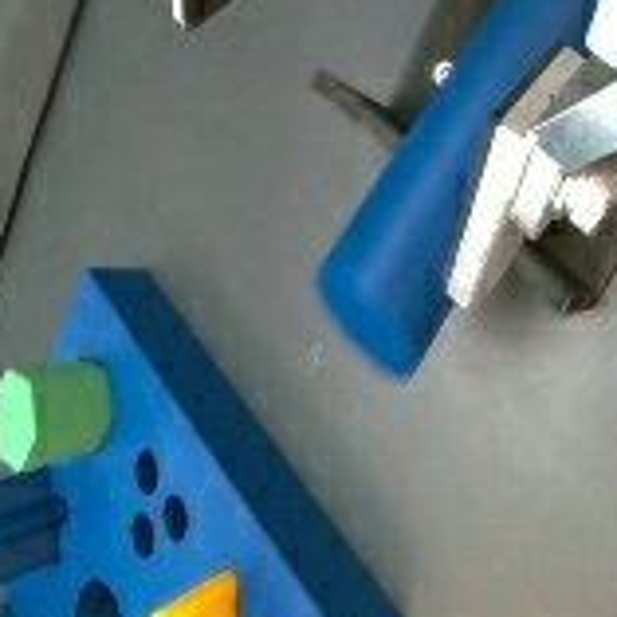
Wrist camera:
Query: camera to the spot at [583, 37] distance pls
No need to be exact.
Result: 22 cm
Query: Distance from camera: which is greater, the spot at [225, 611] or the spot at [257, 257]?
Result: the spot at [257, 257]
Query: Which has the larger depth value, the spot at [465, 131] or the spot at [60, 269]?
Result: the spot at [60, 269]
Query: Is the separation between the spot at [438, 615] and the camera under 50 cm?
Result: yep
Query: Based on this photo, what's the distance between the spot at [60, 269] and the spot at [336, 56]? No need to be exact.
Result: 25 cm
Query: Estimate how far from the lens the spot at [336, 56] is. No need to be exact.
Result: 33 cm
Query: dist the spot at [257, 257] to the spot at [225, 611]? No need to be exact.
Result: 14 cm
